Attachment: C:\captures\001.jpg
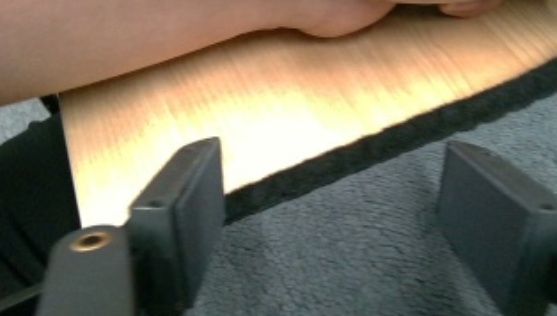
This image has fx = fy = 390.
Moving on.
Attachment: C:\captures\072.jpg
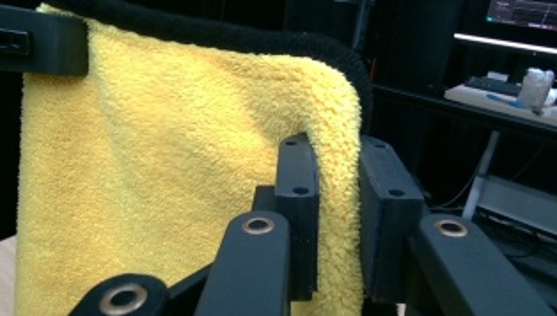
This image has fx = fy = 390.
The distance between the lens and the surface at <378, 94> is 1.094m.
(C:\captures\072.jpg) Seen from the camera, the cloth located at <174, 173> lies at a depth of 0.152m.
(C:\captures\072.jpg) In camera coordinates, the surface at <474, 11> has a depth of 1.373m.
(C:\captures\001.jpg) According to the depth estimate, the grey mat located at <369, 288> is 0.103m from the camera.
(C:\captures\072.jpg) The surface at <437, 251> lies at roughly 0.061m from the camera.
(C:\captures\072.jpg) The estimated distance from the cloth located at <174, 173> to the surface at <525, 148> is 1.843m.
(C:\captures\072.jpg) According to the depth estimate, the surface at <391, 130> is 1.727m from the camera.
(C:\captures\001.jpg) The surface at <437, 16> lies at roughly 0.141m from the camera.
